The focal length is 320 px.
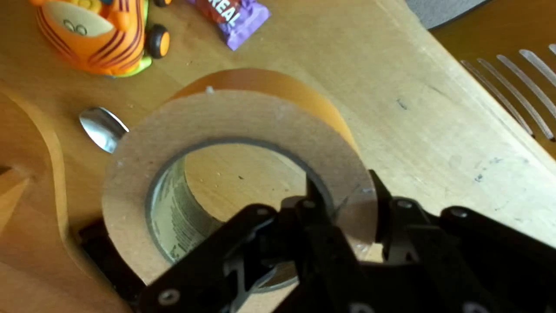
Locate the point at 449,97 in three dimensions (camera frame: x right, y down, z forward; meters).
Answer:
(0.167, -0.059, 0.316)

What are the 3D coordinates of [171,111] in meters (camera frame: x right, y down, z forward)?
(-0.039, -0.016, 0.115)

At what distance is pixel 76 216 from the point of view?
375 mm

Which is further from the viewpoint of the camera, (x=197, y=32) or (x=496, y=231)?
(x=197, y=32)

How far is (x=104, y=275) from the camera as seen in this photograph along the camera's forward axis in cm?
37.3

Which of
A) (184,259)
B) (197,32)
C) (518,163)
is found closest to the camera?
(184,259)

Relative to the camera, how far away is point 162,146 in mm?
121

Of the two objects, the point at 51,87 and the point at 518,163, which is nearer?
the point at 51,87

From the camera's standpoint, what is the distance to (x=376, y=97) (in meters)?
0.317

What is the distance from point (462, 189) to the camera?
35.9cm

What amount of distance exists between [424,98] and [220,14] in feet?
0.685

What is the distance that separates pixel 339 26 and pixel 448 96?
0.130m

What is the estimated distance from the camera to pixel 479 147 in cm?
33.7

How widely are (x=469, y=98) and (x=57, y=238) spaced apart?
475 millimetres

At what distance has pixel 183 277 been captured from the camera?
87 mm

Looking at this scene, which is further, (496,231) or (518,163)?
(518,163)

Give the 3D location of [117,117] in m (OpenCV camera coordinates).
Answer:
(-0.169, -0.042, 0.330)

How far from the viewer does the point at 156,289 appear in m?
0.083

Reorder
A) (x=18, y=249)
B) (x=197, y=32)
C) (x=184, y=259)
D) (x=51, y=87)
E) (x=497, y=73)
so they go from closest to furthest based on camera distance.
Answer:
1. (x=184, y=259)
2. (x=197, y=32)
3. (x=51, y=87)
4. (x=18, y=249)
5. (x=497, y=73)

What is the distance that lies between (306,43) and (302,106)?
204 mm

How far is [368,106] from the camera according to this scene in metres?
0.321

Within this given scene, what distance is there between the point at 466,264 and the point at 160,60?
11.87 inches

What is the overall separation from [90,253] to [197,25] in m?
0.275
